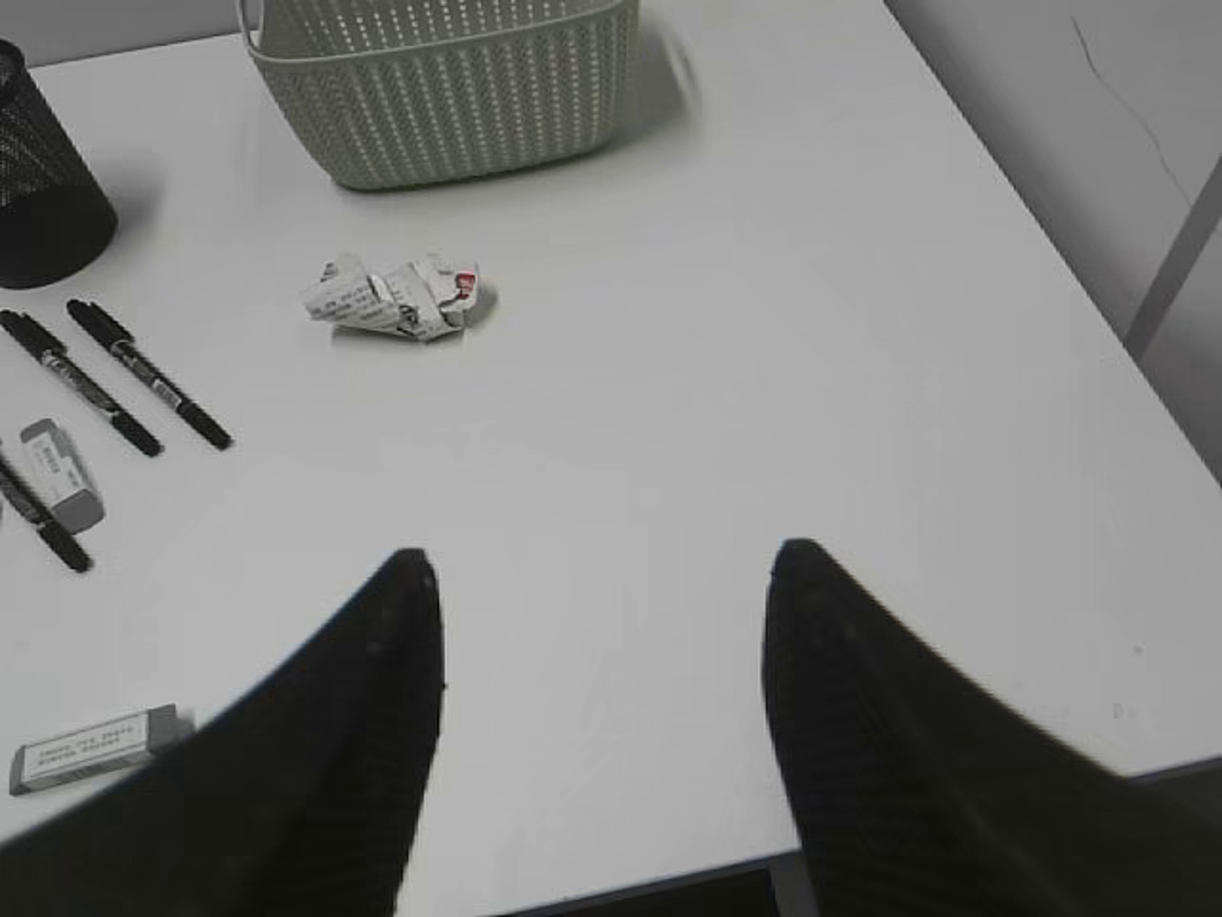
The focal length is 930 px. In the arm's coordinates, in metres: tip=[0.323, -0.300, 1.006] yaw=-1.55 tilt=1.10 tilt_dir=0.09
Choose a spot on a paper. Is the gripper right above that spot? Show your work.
Paper: at (396, 297)
Where the gripper would land: below the image
Gap right in the image ~ -0.117 m
Gap up in the image ~ 0.261 m
Image right, in the arm's axes = (cos(yaw), sin(yaw)) = (cos(-1.55), sin(-1.55)) = (0.021, -1.000)
Image up, in the arm's axes = (-sin(yaw), cos(yaw)) = (1.000, 0.021)
Move = gap right * image right + gap up * image up = -0.117 * (0.021, -1.000) + 0.261 * (1.000, 0.021) = (0.259, 0.122) m
New position = tip + move = (0.323, -0.300) + (0.259, 0.122) = (0.582, -0.178) m
Length of the move = sqrt(0.259**2 + 0.122**2) = 0.286 m
Lined up (within 0.02 m)? 0.286 >= 0.02, so no
